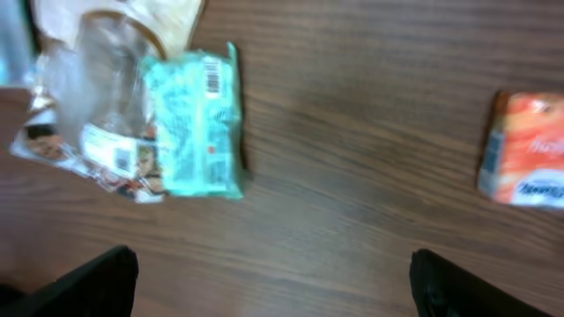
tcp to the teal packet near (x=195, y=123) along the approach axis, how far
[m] 0.154 meters forward.
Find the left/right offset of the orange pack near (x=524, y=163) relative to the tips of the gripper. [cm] Just about 15.6 centimeters right.
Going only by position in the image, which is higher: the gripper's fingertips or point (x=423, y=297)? In the image, the gripper's fingertips appear higher than point (x=423, y=297).
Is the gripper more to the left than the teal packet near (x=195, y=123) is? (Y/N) N
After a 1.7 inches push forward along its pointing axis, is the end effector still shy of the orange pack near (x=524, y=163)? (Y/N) Y
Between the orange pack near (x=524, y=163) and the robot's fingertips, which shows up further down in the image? The robot's fingertips are further down in the image.
